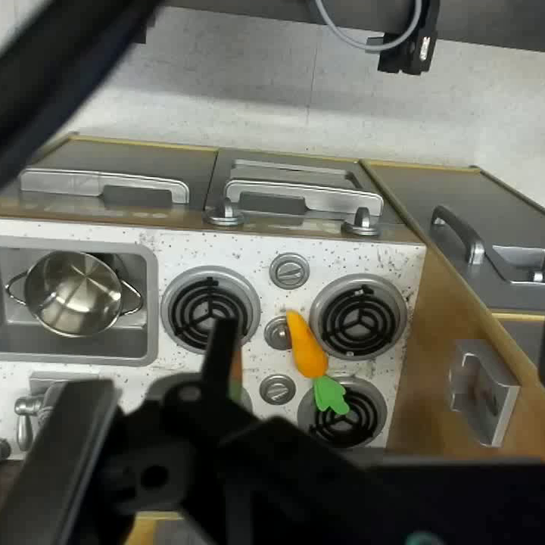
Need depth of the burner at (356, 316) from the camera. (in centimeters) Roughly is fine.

76 cm

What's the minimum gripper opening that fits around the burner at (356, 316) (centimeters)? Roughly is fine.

13 cm

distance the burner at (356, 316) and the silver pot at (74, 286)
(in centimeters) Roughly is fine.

38 cm

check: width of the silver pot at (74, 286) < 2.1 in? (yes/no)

No

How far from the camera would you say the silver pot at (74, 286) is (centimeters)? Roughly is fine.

75 cm

